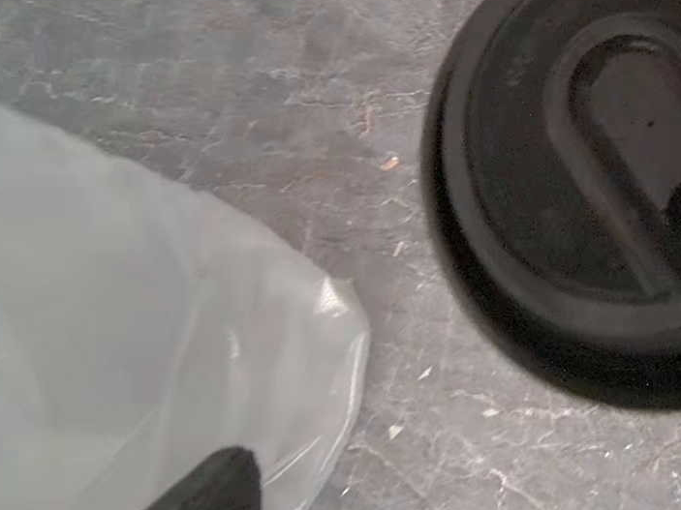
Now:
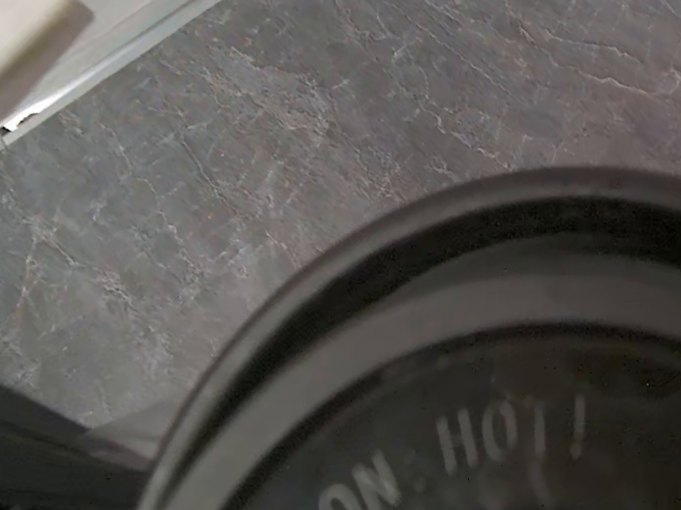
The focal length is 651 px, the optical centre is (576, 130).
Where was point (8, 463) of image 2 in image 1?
moved
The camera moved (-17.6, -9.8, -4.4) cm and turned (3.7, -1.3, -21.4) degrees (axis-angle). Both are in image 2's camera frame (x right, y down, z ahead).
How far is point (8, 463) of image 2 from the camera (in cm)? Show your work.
In image 1: it moved, so can't triangulate
Estimated depth ≈ 10.5 cm
